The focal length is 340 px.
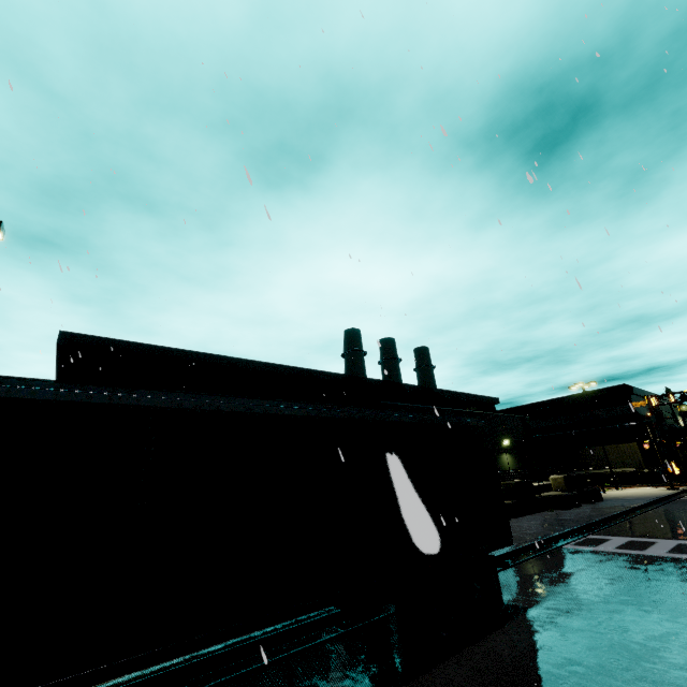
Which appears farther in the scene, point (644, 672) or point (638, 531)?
point (638, 531)

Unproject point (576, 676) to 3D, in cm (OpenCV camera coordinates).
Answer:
(331, 473, 488)

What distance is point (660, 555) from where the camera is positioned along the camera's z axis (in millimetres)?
10562

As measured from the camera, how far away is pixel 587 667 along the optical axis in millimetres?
5082

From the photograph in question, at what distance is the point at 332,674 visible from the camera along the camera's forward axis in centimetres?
541

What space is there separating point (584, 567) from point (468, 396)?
28.8m

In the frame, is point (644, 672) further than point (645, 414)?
No

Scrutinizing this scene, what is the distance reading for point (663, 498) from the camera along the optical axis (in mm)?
23219

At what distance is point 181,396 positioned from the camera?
4586mm

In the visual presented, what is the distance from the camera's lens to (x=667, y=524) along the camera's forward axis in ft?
50.3

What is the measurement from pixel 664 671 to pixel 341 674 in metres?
4.62

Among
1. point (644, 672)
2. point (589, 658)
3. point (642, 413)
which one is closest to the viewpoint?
point (644, 672)

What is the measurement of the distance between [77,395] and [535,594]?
1020 cm

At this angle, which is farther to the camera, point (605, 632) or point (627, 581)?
point (627, 581)

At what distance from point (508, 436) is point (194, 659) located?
25.6 metres

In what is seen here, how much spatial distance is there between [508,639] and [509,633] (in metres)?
0.24

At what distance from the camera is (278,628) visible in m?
6.56

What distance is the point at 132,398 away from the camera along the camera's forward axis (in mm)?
4184

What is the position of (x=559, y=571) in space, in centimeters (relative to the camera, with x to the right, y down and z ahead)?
(613, 646, 973)

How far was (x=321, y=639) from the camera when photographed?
21.3 ft

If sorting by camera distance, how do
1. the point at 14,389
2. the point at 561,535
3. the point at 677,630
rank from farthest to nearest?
the point at 561,535 > the point at 677,630 > the point at 14,389

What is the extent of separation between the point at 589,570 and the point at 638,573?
3.53 ft

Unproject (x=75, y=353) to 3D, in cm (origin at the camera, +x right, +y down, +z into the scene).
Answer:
(-1392, 53, 1786)
